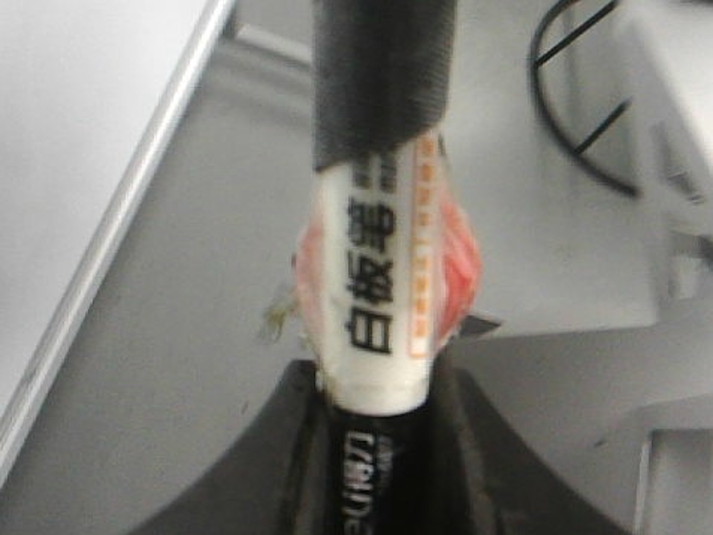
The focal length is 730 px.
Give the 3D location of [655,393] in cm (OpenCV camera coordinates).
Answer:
(22.4, 9.4, 54.5)

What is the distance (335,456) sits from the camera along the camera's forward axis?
0.323ft

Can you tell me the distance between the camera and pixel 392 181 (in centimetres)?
9.1

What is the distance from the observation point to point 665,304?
0.553 m

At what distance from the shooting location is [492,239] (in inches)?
46.96

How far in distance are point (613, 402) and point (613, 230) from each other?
2.343 feet

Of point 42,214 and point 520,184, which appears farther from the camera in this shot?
point 520,184

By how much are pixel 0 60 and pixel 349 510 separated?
0.303m

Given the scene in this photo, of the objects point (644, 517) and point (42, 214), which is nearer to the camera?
point (42, 214)

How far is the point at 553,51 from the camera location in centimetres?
133.0

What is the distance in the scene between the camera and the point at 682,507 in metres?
0.465

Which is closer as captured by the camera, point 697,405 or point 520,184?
point 697,405

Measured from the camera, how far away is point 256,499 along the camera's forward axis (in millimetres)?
73

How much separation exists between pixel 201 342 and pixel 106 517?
0.825 ft

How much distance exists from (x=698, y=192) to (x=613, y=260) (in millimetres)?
792

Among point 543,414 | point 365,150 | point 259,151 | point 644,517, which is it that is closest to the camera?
point 365,150

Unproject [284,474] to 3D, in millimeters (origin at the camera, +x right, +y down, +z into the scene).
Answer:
(-8, 22, 80)

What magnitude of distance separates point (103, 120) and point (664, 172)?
34.2 centimetres

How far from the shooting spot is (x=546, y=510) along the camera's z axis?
0.074 meters

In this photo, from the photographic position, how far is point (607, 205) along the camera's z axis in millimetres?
1253

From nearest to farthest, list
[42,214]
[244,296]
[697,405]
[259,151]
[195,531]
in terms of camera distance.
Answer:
[195,531] < [42,214] < [697,405] < [244,296] < [259,151]

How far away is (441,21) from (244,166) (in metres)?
1.097

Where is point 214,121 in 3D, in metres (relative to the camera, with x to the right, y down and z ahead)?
(-0.226, -0.233, 1.175)
